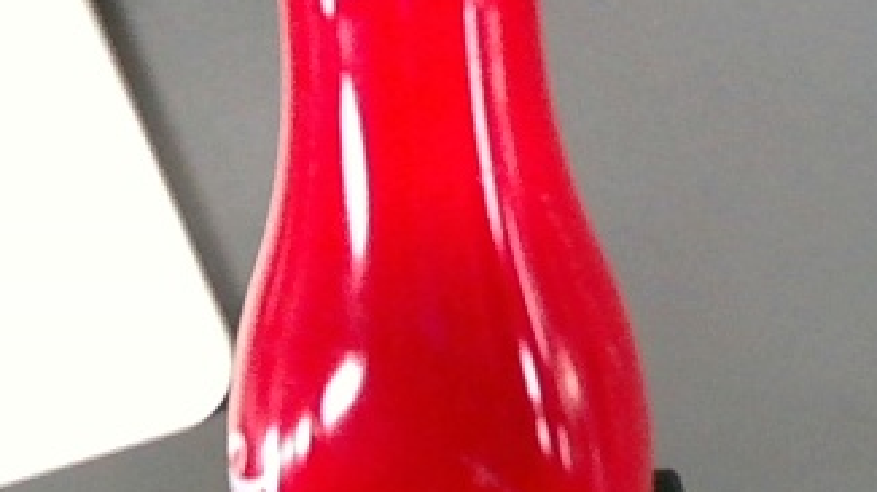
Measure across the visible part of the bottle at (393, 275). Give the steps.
Physical size ≈ 4.1 cm
Endpoints: (254, 275), (612, 275)
Apparent size = 612 - 254 = 358 px
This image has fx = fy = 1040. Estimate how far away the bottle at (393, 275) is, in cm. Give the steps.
Depth = focal length · physical size / apparent size = 1040 · 4.1 / 358 = 11.9 cm
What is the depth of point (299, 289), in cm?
11.4
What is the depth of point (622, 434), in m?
0.120
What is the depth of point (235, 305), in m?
0.477
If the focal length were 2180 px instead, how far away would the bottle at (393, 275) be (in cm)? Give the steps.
Depth = focal length · physical size / apparent size = 2180 · 4.1 / 358 = 25.0 cm
